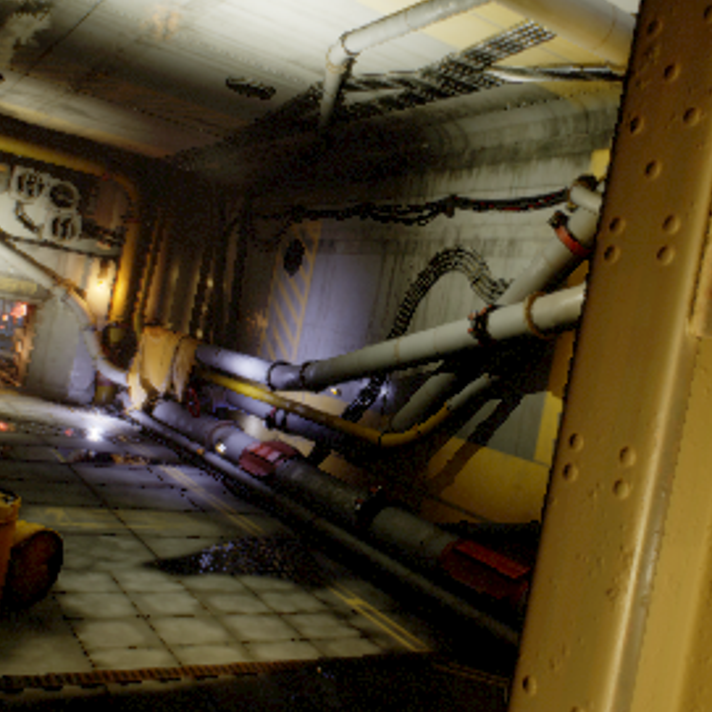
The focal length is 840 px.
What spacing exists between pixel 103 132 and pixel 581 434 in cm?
2235

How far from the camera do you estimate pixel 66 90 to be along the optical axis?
714 inches

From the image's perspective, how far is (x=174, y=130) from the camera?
19.9 metres

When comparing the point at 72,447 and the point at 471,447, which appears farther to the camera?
the point at 72,447

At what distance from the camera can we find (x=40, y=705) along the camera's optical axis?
6.69 metres

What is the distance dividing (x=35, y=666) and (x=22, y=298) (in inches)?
712

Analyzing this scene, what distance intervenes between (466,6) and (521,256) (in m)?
4.63

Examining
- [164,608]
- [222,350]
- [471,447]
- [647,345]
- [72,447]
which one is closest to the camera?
[647,345]

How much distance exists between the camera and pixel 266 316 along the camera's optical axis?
66.8 ft

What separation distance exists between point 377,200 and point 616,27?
8737mm

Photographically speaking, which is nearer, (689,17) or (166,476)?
(689,17)

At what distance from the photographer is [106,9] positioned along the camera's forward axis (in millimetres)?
12346

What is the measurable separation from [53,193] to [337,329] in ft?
33.9

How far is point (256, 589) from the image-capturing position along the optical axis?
1033 cm

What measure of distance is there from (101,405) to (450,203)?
13690mm

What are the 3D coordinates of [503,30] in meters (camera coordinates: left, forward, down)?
(-1.79, 9.88, -3.90)

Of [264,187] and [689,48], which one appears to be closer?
[689,48]

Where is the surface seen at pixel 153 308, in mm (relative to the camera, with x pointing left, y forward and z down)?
(5598, 24356, -1357)

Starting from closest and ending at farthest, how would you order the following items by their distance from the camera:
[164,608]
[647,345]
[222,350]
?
[647,345] < [164,608] < [222,350]

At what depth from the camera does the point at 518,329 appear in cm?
1069

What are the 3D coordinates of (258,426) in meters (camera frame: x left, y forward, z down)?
(2.16, 19.76, 1.63)

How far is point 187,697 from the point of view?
7200 millimetres

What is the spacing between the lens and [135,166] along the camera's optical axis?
80.6 feet
